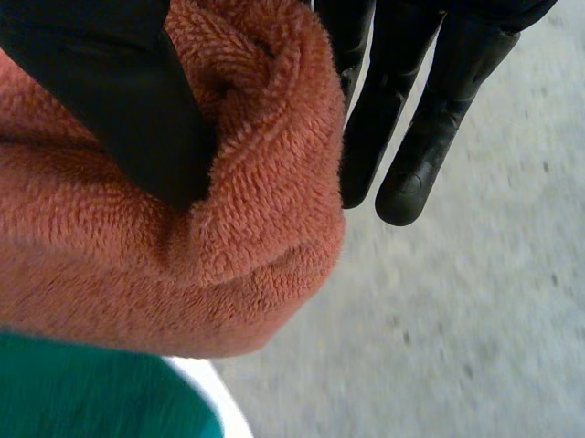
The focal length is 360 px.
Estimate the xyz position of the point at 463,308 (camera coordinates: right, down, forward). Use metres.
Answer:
(0.201, 0.107, 0.413)

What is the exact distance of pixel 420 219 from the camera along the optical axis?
433mm

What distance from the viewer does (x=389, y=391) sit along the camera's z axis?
40.9cm

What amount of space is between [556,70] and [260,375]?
51.9 cm

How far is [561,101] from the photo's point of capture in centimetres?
43.4

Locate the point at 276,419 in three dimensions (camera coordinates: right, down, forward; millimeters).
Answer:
(-15, 238, 418)

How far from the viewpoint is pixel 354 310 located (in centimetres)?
42.7

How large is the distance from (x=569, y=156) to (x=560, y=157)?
0.40 inches

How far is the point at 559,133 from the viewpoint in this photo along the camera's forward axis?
428mm

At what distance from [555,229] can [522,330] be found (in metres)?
0.123

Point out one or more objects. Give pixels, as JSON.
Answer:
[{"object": "orange cloth", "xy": [218, 228]}, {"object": "green cloth", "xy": [90, 388]}]

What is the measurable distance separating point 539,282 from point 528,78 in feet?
0.823

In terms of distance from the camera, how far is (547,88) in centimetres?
43.9

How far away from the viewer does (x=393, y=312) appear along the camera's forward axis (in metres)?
0.421

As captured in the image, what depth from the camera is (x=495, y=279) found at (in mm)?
414
